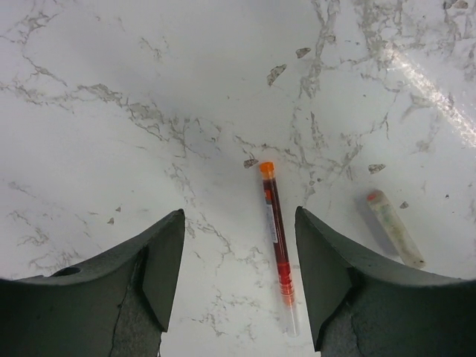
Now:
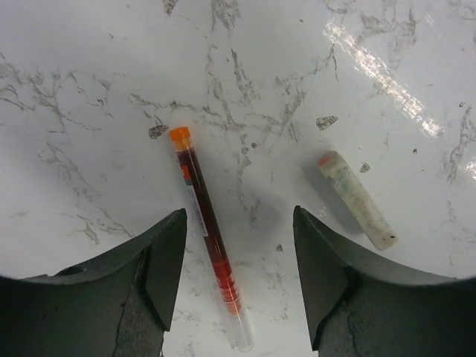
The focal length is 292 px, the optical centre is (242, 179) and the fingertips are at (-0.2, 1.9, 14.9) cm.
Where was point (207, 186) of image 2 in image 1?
[281, 206]
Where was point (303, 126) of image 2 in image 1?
[358, 170]
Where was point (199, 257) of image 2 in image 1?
[267, 258]
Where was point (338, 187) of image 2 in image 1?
[381, 218]
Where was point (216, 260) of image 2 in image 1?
[280, 261]
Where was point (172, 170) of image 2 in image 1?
[256, 192]
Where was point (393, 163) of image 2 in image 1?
[427, 204]
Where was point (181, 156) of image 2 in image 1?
[265, 183]
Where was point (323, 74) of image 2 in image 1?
[377, 133]
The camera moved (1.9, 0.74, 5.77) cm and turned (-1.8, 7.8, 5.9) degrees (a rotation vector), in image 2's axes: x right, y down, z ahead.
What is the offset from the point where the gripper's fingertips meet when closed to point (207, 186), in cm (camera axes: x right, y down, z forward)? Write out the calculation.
Same point in image 1: (281, 206)
Lens distortion: small
Corrected for the turn = (281, 206) rotated by (1.8, -7.8, -5.9) degrees = (243, 194)
Shift in x = 243 − 207 = 36 px
Pixels from centre = 243 − 242 = 1 px
Depth = (focal length × move right − pixels from centre × move ahead) / shift = (292 × 1.9 − 1 × 5.77) / 36 = (554.8 − 5.77) / 36 = 549.03 / 36 = 15.3 cm
Right of the camera = (x − centre x) × depth / focal length = (207 − 242) × 15.3 / 292 = -1.8 cm
Down from the camera = (y − centre y) × depth / focal length = (186 − 179) × 15.3 / 292 = 0.4 cm
From the fingertips = (right, down, depth) − fingertips = (-1.8, 0.4, 15.3) − (-0.2, 1.9, 14.9) = (-1.6, -1.5, 0.4) cm
Is that point where the fingertips would close? maybe
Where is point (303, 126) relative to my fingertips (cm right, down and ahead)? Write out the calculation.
Same point in image 1: (358, 170)
Lens distortion: small
Corrected for the turn = (358, 170) rotated by (1.8, -7.8, -5.9) degrees = (312, 152)
Shift in y = 152 − 126 = 26 px
Pixels from centre = 152 − 179 = -27 px
Depth = (focal length × move down − pixels from centre × move ahead) / shift = (292 × 0.74 − (-27) × 5.77) / 26 = (216.08 − (-155.79)) / 26 = 371.87 / 26 = 14.3 cm
Right of the camera = (x − centre x) × depth / focal length = (303 − 242) × 14.3 / 292 = 3.0 cm
Down from the camera = (y − centre y) × depth / focal length = (126 − 179) × 14.3 / 292 = -2.6 cm
From the fingertips = (right, down, depth) − fingertips = (3.0, -2.6, 14.3) − (-0.2, 1.9, 14.9) = (3.2, -4.5, -0.6) cm
Is that point where the fingertips would close? no
